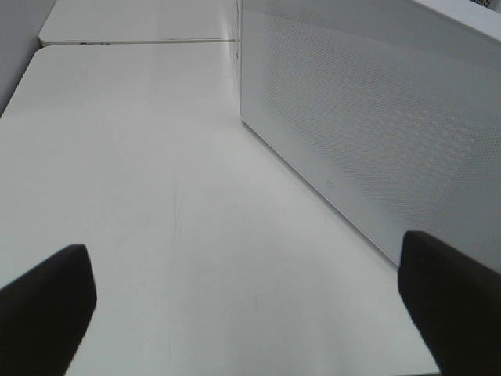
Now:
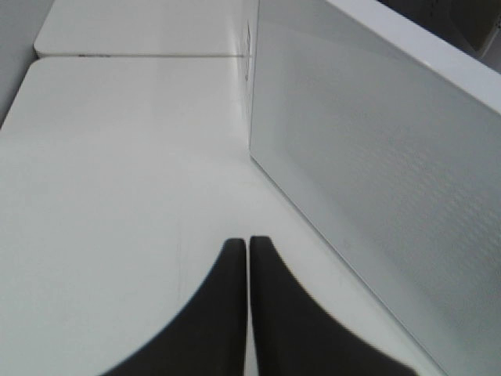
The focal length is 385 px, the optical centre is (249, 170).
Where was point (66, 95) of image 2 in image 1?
[68, 76]
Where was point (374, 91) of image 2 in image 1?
[341, 18]
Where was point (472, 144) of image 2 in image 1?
[423, 46]
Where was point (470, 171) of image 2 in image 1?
[423, 72]
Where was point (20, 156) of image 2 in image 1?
[26, 127]
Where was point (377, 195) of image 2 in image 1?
[352, 124]
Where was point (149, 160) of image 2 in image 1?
[147, 127]
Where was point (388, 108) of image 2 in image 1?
[354, 32]
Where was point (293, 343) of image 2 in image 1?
on the gripper
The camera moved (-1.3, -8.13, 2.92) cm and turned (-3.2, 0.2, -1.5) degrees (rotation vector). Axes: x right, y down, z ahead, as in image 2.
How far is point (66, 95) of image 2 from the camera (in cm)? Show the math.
Match in image 1: (68, 76)
Lens distortion: small
Corrected for the turn = (68, 76) rotated by (3.2, -0.2, 1.5) degrees = (66, 48)
Disparity in y = 48 - 95 = -47 px
Pixels from centre = 48 - 170 = -122 px
Depth = (focal length * move down - pixels from centre * move ahead) / disparity = (385 * (-8.13) - (-122) * 2.92) / (-47) = (-3130.05 - (-356.24)) / (-47) = -2773.81 / (-47) = 59.0 cm
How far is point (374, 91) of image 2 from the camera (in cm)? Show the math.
Match in image 1: (341, 18)
Lens distortion: small
Corrected for the turn = (341, 18) rotated by (3.2, -0.2, 1.5) degrees = (346, -5)
Disparity in y = -5 - 91 = -96 px
Pixels from centre = -5 - 170 = -175 px
Depth = (focal length * move down - pixels from centre * move ahead) / disparity = (385 * (-8.13) - (-175) * 2.92) / (-96) = (-3130.05 - (-511)) / (-96) = -2619.05 / (-96) = 27.3 cm
